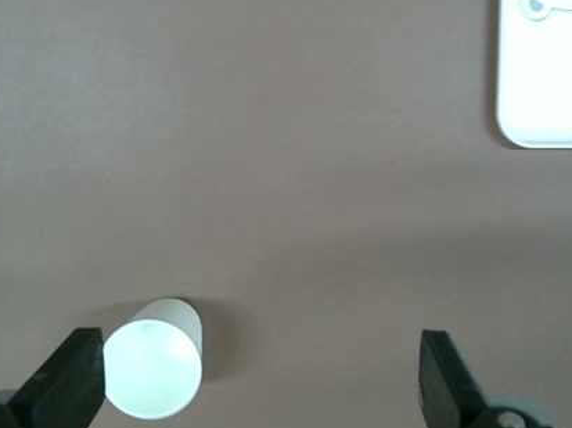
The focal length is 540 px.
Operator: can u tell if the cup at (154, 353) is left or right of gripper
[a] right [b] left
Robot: [b]
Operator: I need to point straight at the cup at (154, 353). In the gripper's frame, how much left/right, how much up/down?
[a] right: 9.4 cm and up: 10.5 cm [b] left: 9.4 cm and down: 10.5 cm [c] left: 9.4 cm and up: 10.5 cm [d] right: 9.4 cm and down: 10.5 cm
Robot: [b]
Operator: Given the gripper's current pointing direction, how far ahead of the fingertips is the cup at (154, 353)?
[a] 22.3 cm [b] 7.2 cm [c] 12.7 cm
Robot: [a]
